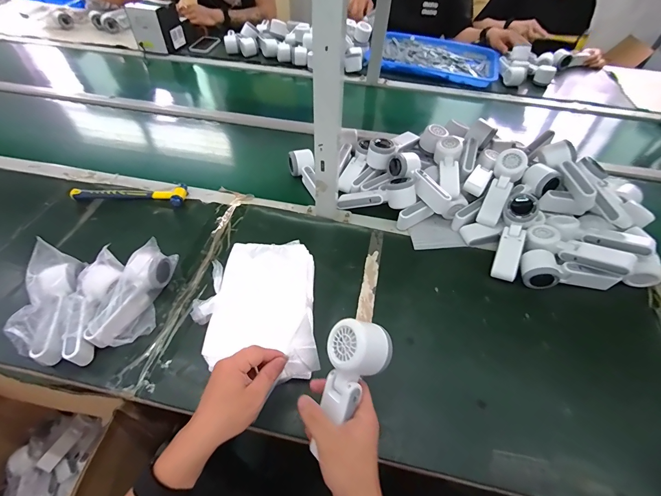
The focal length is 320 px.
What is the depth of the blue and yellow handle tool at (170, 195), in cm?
71.2
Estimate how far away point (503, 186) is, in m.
0.65
